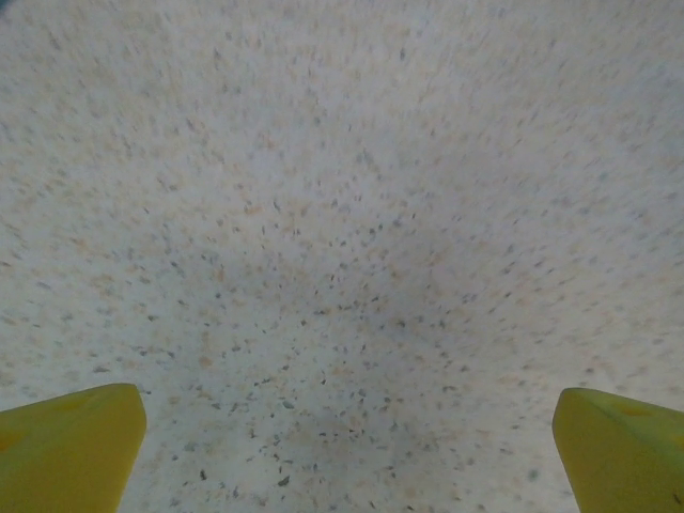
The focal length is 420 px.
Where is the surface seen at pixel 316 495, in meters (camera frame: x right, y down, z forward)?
(-0.009, 0.085, 0.146)

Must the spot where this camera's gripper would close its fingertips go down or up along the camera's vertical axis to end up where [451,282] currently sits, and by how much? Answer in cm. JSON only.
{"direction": "up", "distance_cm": 2.3}

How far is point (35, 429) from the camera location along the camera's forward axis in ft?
0.23

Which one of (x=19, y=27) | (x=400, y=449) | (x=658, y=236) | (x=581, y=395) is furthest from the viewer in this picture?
(x=19, y=27)

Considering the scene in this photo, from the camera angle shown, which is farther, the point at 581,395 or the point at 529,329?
the point at 529,329

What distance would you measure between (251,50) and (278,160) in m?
0.08

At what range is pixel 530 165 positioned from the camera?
212mm

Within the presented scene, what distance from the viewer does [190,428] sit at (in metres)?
0.15

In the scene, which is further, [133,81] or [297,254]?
[133,81]

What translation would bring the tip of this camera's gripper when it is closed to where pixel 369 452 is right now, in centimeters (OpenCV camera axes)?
(0.9, 3.8, 6.0)

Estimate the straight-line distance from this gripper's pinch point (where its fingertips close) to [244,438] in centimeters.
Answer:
7.7

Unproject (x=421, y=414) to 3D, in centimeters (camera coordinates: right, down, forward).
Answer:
(3.1, 6.1, 16.0)

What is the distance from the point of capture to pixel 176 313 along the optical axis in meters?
0.17

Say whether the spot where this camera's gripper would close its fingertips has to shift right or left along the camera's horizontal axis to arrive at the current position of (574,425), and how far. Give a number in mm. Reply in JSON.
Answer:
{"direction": "right", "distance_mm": 47}

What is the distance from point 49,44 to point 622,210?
0.31 metres

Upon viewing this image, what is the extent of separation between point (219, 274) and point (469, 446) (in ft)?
0.40

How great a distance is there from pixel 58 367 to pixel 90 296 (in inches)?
1.14

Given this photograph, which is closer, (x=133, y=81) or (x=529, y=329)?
(x=529, y=329)

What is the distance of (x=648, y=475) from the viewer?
6.5 centimetres

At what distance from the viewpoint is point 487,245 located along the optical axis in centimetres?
19.1

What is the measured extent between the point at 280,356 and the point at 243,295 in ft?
0.10

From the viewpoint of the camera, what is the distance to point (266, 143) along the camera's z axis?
0.677ft

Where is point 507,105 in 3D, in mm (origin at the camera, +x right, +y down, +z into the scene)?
(91, -83, 227)

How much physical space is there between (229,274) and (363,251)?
59 mm

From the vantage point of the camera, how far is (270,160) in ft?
0.66

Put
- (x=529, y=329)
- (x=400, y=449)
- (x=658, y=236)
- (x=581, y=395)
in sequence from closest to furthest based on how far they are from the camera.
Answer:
1. (x=581, y=395)
2. (x=400, y=449)
3. (x=529, y=329)
4. (x=658, y=236)

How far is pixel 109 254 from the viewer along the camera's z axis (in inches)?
6.99
